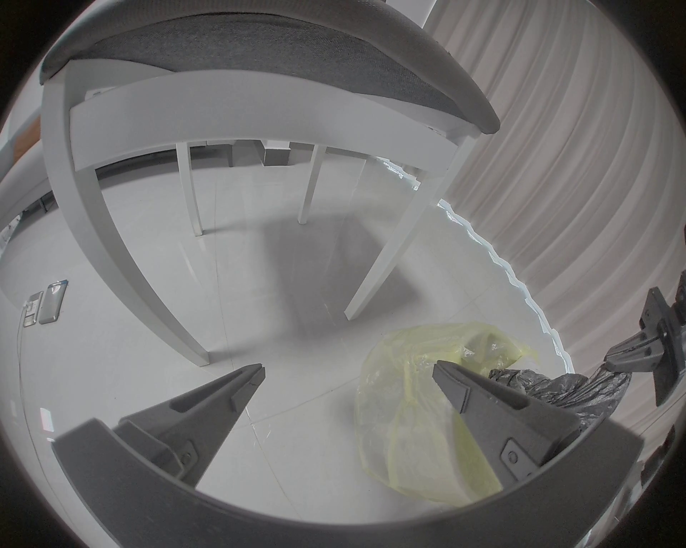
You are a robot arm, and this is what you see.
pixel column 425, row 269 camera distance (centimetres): 67
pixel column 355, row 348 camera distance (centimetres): 39
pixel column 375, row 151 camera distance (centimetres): 13
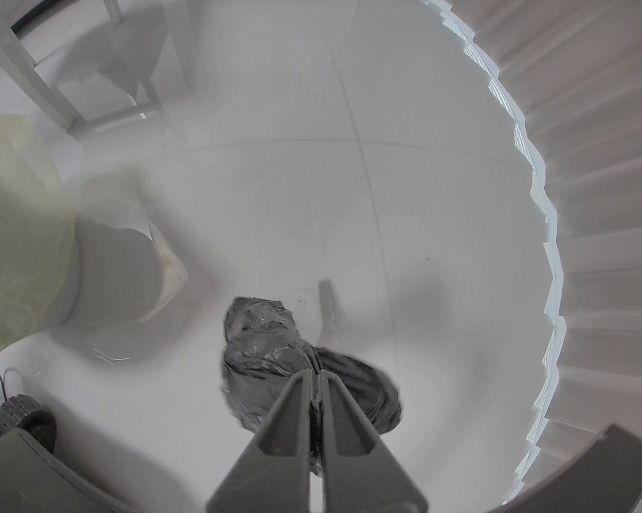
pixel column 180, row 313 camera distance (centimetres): 24
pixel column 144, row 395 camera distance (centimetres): 21
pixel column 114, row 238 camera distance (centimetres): 22
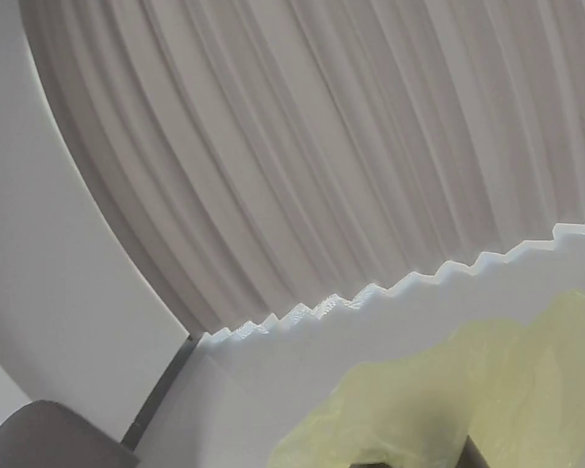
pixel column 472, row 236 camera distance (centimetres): 129
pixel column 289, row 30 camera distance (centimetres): 119
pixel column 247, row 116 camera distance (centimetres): 137
